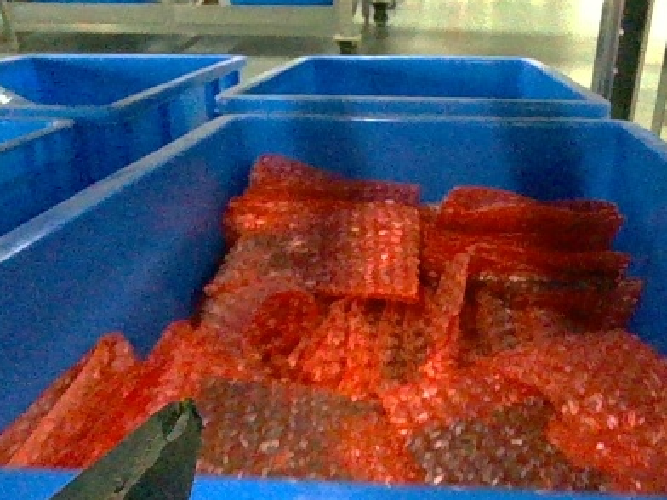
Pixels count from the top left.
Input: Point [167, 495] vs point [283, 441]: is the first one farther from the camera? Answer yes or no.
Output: no
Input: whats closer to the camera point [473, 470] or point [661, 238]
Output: When point [473, 470] and point [661, 238] are compared by distance to the camera, the closer is point [473, 470].
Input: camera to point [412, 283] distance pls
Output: Relative to the camera, point [412, 283] sits at a depth of 43.0 cm.
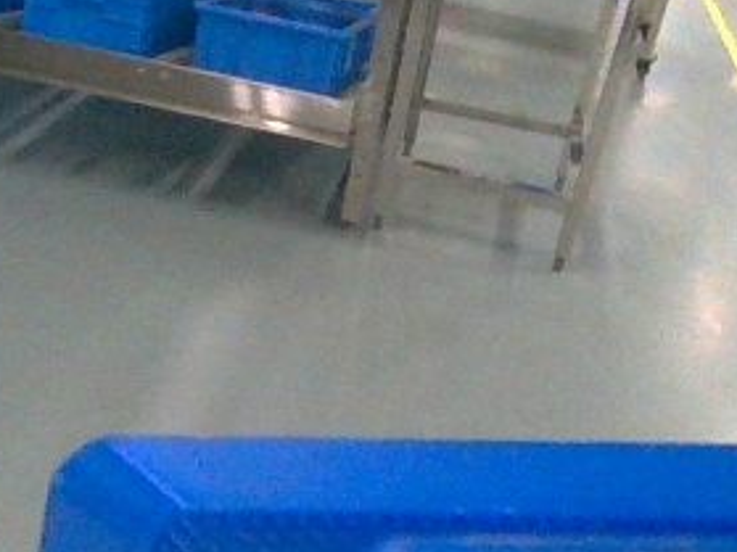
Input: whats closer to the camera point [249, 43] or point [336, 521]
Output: When point [249, 43] and point [336, 521] are compared by distance to the camera, the closer is point [336, 521].
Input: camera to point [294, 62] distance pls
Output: Relative to the camera, point [294, 62] sits at a depth of 241.9 cm.
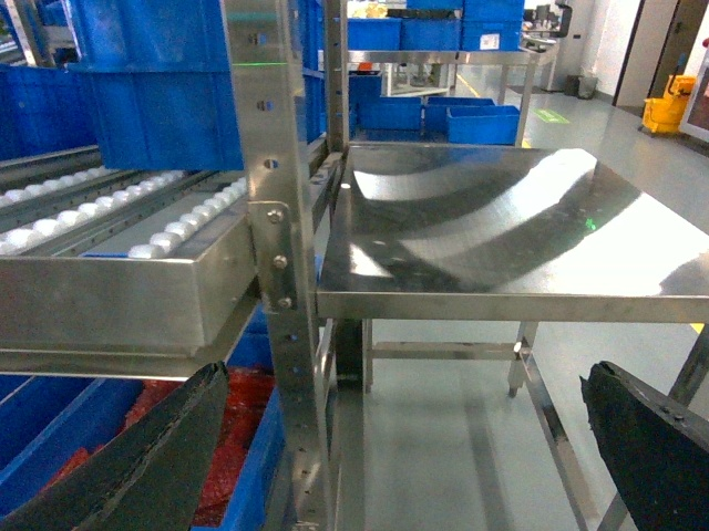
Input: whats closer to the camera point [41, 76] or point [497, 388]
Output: When point [41, 76] and point [497, 388] are compared by distance to the camera, the closer is point [41, 76].
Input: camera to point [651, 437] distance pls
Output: Relative to the camera, point [651, 437] sits at a depth of 7.9 cm.
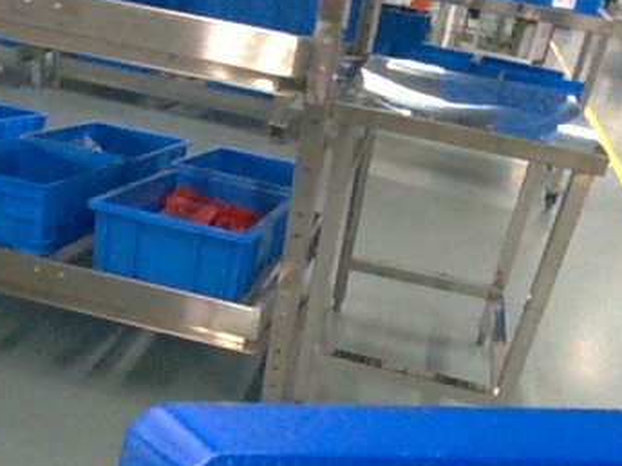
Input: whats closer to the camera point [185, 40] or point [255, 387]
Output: When point [185, 40] and point [255, 387] are compared by distance to the camera, the closer is point [185, 40].
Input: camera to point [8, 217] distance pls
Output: Relative to the camera, point [8, 217] sits at a depth of 162.8 cm.
